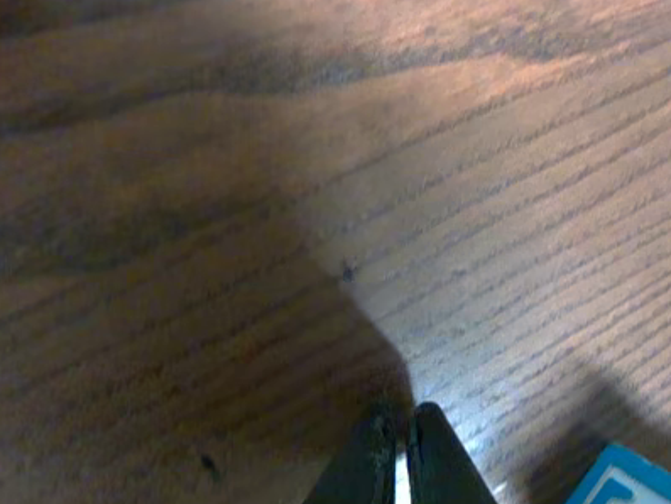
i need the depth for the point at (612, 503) 9.7 cm or so.
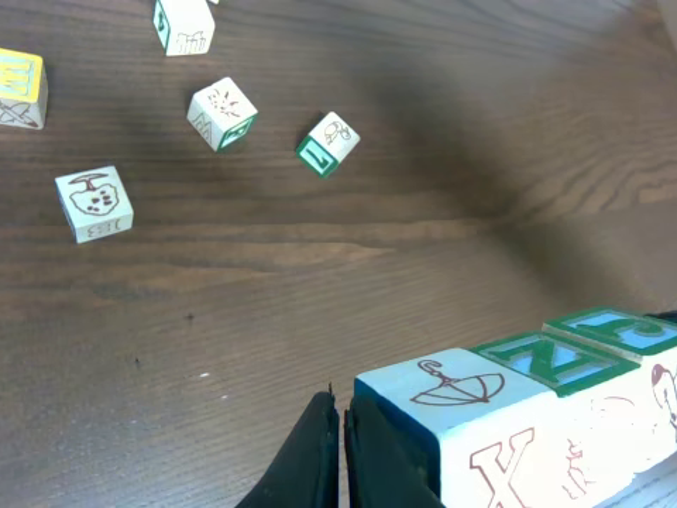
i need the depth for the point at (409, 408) 8.4 cm or so.
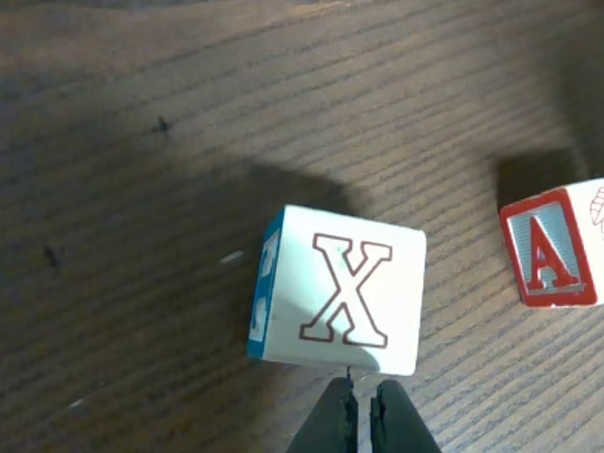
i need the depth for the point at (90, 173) 12.0 cm or so.
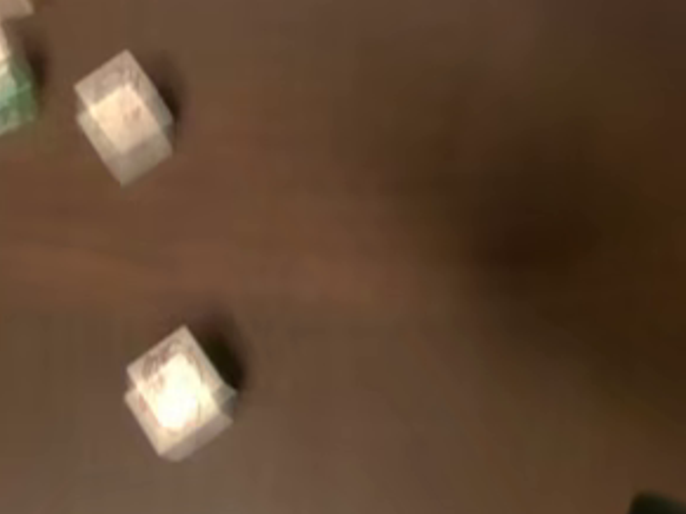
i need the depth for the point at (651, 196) 34.2 cm or so.
